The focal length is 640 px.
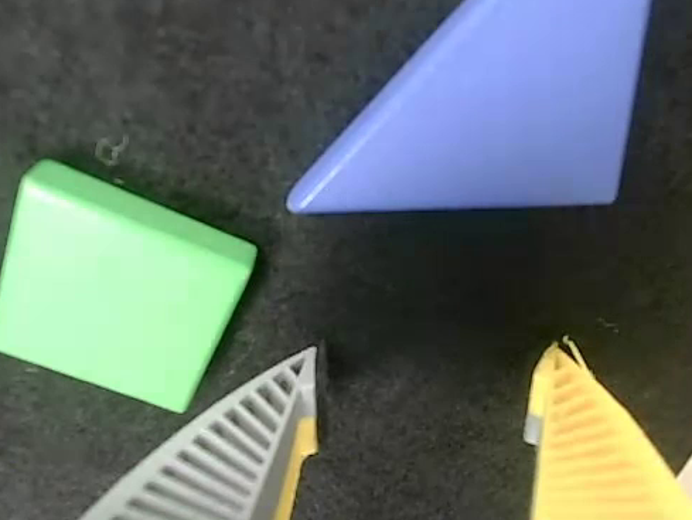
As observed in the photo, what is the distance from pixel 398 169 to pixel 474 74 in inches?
0.65

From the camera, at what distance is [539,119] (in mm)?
87

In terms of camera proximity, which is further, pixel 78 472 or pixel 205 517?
pixel 78 472

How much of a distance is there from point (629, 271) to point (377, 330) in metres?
0.044

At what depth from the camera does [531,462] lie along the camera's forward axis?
0.435 ft

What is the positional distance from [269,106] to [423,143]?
0.077 ft

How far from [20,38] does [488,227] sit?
7.4cm

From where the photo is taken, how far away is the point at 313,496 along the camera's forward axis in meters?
0.141

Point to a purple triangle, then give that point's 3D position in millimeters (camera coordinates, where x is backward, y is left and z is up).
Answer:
[511, 94], at (-85, -22, 22)

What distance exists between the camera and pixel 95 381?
0.114 meters

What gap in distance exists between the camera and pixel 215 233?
0.340 ft

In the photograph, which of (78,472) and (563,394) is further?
(78,472)

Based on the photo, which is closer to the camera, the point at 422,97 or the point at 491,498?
the point at 422,97

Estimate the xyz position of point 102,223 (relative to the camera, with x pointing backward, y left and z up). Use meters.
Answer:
(-0.097, 0.036, 0.005)

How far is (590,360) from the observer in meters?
0.118

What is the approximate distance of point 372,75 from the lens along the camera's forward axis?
9.2cm

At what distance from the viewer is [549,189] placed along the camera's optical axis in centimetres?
9.2

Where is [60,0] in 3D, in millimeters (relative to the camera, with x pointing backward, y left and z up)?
(-88, 38, 35)

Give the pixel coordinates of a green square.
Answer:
(115, 281)
